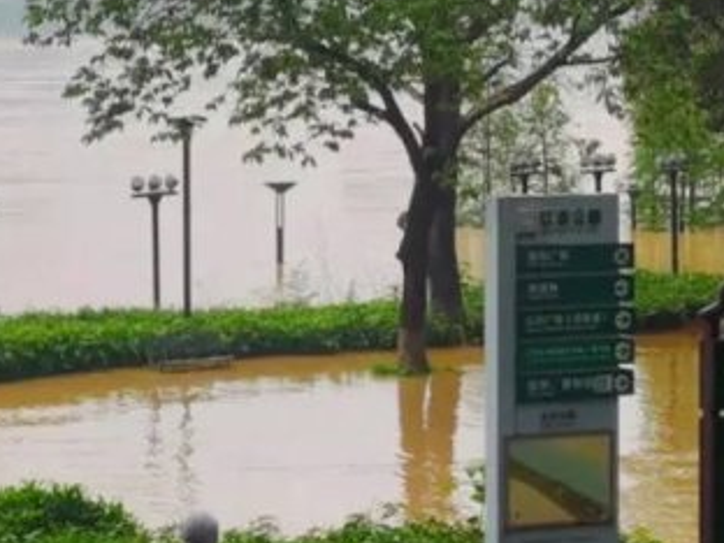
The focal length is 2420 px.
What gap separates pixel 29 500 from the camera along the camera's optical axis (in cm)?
1277

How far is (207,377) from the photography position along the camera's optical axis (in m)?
27.3

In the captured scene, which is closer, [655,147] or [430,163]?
[430,163]

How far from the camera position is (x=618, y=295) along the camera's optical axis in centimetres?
1106

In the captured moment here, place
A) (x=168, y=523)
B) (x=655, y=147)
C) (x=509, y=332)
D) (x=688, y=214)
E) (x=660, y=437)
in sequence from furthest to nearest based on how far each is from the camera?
(x=688, y=214)
(x=655, y=147)
(x=660, y=437)
(x=168, y=523)
(x=509, y=332)

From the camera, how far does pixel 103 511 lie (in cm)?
1285

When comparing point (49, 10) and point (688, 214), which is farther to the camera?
point (688, 214)

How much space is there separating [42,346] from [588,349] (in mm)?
16760

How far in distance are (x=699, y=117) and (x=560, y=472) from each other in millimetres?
21006

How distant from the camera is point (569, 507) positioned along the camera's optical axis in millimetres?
10875

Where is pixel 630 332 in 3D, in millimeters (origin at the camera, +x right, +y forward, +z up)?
(1233, 11121, -283)

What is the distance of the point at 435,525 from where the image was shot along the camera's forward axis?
11.8 meters

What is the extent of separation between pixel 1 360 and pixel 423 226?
17.9 feet

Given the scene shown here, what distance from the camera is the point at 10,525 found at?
41.0 feet

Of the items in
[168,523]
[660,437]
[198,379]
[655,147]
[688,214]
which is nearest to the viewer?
[168,523]

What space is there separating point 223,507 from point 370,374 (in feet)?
30.2

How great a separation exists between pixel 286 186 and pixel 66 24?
429 inches

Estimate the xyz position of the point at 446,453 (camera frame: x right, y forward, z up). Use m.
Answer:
(0.76, 21.63, -1.63)

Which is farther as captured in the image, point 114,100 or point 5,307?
point 5,307

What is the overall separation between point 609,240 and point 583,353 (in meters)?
0.54

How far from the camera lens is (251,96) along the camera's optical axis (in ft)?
93.4

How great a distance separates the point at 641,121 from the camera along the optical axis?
104ft

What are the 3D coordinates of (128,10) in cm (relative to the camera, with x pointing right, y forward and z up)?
(-264, 2747, 296)
